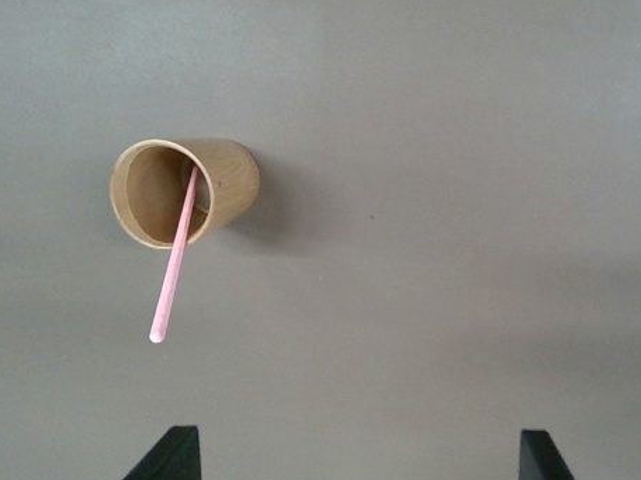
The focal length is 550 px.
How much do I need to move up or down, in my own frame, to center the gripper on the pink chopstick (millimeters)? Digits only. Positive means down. -4
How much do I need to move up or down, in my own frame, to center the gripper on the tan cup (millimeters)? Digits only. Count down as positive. -80
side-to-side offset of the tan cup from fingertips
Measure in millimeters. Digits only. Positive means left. +194
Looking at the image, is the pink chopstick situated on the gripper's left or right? left
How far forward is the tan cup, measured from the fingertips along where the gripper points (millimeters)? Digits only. 297
